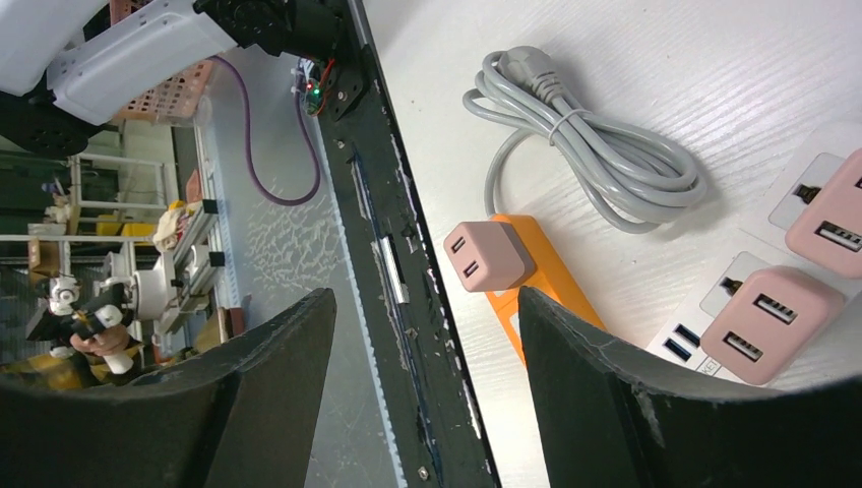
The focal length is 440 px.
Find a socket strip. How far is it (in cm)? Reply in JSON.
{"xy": [755, 249], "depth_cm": 19.7}
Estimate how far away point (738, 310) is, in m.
0.164
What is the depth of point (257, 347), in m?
0.092
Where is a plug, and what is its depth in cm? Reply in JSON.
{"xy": [782, 307], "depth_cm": 15.9}
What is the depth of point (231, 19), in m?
0.414
